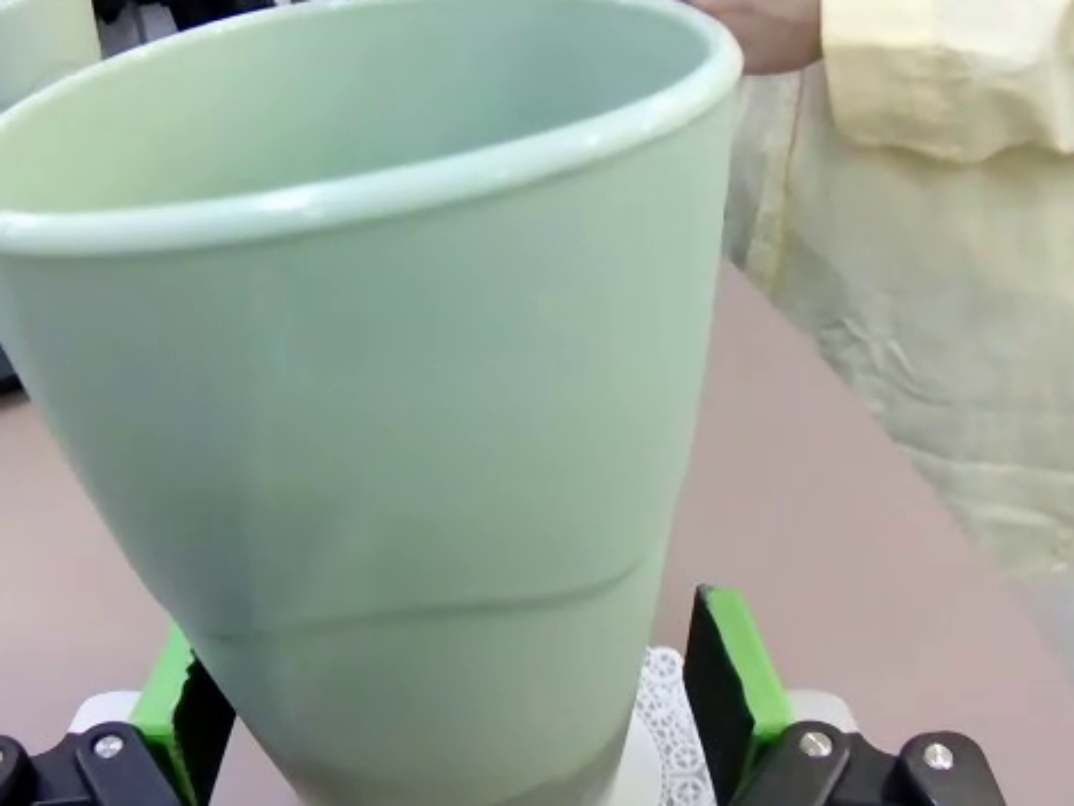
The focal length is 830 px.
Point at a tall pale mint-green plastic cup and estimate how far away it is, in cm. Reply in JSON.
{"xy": [374, 376], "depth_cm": 5.9}
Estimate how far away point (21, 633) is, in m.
0.226
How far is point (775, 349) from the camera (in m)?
0.295
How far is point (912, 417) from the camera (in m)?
0.476
